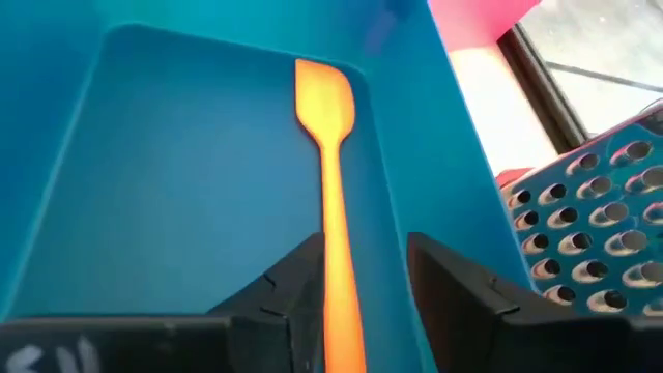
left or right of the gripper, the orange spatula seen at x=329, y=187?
left
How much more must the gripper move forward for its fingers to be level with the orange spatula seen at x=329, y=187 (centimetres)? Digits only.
7.6
